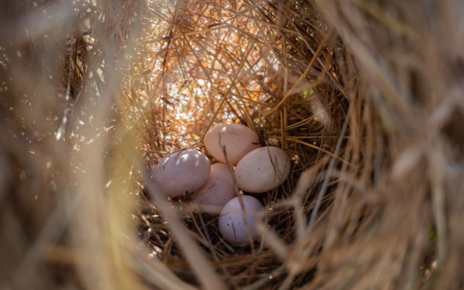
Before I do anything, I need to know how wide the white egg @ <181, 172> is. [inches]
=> ~1.5 inches
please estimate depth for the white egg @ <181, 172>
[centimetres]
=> ~56.4 centimetres
